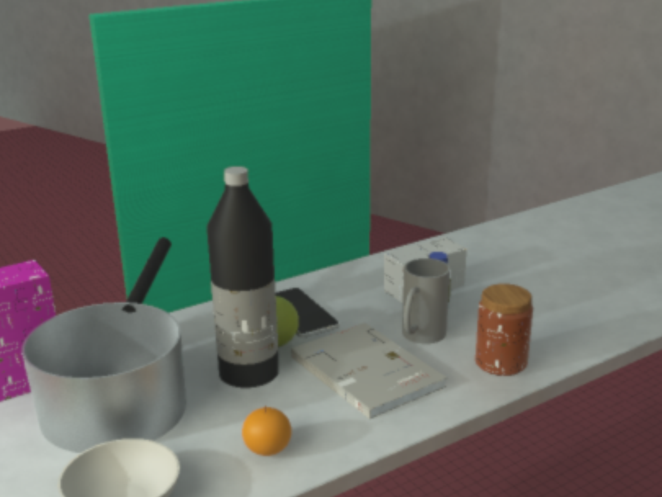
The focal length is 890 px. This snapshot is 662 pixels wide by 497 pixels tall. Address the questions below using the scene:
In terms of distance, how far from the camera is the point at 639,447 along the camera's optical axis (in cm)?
253.0

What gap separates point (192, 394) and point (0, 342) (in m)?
0.264

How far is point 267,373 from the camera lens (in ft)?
4.185

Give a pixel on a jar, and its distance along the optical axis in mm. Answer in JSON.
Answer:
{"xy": [504, 329], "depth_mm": 1251}

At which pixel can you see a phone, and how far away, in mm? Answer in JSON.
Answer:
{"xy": [309, 314], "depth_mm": 1455}

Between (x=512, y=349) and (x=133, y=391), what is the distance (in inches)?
20.85

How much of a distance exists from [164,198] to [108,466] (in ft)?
5.030

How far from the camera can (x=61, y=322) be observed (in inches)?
48.92

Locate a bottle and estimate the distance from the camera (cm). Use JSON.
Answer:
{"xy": [242, 285], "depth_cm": 120.6}

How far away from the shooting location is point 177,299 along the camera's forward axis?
268.9 centimetres

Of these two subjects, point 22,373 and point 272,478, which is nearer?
point 272,478

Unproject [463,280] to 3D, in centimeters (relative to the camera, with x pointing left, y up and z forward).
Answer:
(-23.3, -5.6, 155.5)

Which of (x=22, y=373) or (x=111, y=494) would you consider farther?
(x=22, y=373)

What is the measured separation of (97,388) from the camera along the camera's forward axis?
109.5 centimetres

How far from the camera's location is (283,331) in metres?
1.338

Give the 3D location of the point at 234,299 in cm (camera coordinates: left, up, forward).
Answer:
(13.1, -7.0, 121.5)

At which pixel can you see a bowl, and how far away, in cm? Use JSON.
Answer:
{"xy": [118, 479], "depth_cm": 108.2}

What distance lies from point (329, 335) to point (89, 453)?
0.428 meters

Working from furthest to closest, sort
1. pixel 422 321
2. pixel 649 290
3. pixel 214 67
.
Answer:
pixel 214 67, pixel 649 290, pixel 422 321

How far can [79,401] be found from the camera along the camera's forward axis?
43.44 inches

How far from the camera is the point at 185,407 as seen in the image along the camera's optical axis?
4.024 ft
